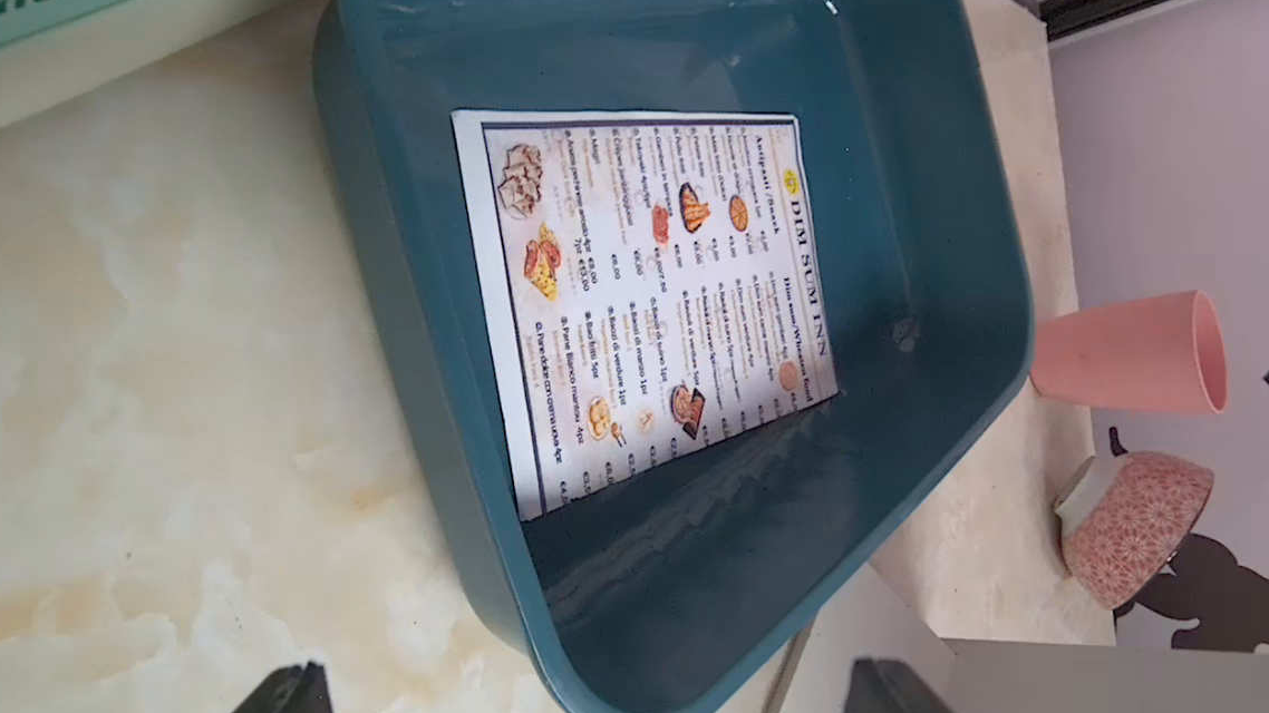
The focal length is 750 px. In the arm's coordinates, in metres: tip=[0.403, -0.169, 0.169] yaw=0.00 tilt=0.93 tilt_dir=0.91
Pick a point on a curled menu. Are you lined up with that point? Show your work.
Curled menu: pixel (643, 240)
Going straight down, the gripper lands at: (246, 579)
Error right in the picture ≈ 0.148 m
Error up in the picture ≈ 0.116 m
Picture right, in the arm's axes = (cos(yaw), sin(yaw)) = (cos(0.00), sin(0.00)) = (1.000, 0.000)
Picture up, in the arm's axes = (-sin(yaw), cos(yaw)) = (0.000, 1.000)
Move = error right × picture right + error up × picture up = 0.148 × (1.000, 0.000) + 0.116 × (0.000, 1.000) = (0.148, 0.116) m
New position = tip + move = (0.403, -0.169) + (0.148, 0.116) = (0.551, -0.053) m
Length of the move = √(0.148² + 0.116²) = 0.188 m
Lined up (within 0.02 m)? 0.188 ≥ 0.02, so no
